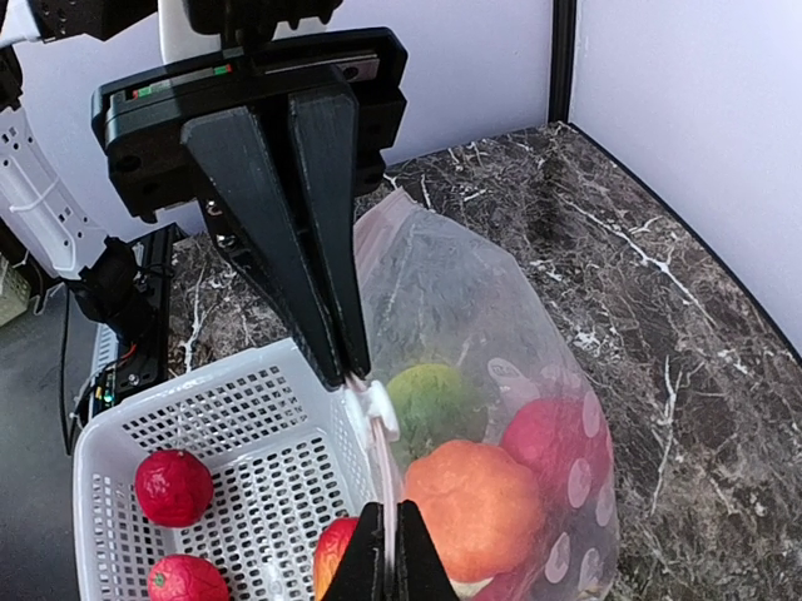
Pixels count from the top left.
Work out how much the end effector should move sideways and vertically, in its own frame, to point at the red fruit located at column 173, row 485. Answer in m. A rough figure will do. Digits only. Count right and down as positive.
(-0.18, 0.18)
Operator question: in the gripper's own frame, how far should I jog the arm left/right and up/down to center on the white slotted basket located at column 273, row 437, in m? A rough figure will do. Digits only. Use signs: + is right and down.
(-0.11, 0.20)
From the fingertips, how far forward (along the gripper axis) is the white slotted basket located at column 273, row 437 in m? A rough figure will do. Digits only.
0.23
